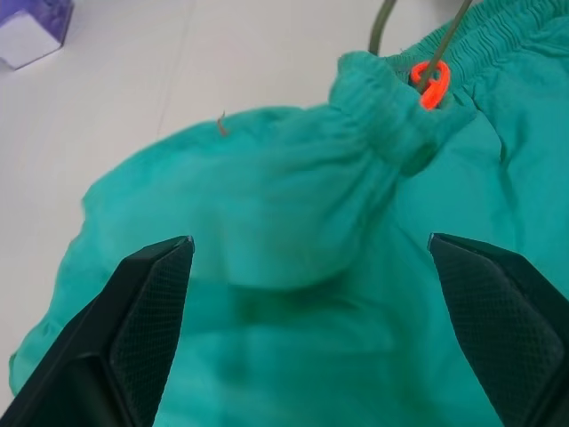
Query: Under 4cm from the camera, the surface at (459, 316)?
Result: No
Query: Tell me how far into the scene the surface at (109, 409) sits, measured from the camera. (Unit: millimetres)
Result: 60mm
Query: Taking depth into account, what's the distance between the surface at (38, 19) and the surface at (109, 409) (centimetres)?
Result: 58.3cm
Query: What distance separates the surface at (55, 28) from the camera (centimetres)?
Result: 48.3cm
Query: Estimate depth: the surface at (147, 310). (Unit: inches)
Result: 2.8in
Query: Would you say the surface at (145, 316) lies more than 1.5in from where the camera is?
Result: Yes
